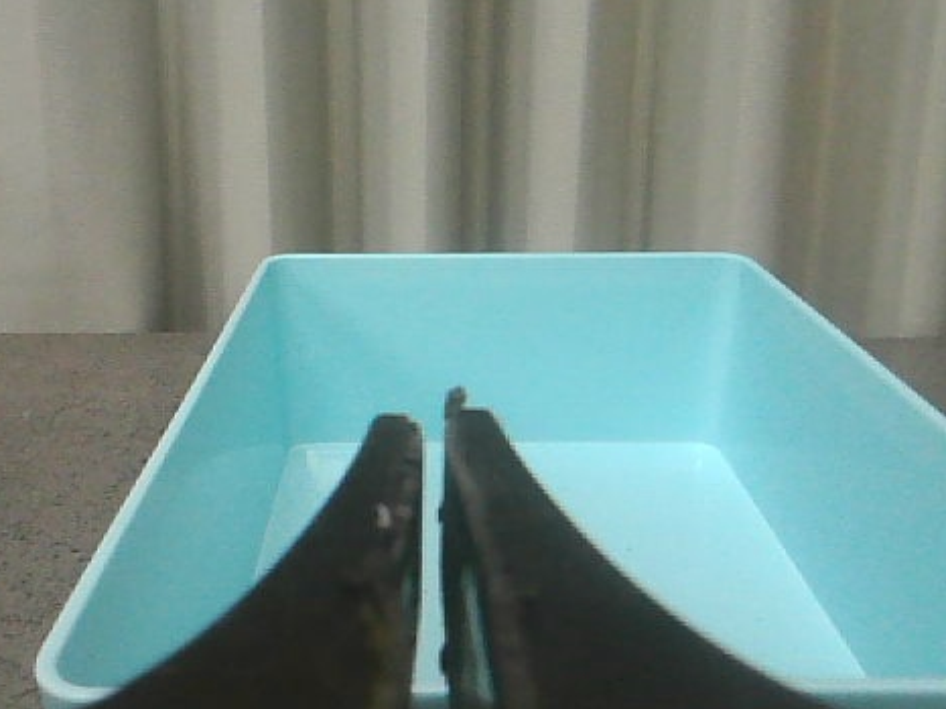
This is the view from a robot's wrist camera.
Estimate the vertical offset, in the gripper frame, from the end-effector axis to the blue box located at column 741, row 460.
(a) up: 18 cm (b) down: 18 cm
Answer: b
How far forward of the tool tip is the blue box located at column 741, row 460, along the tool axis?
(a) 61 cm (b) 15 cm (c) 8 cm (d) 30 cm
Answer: d
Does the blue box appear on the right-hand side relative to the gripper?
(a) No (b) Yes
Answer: b
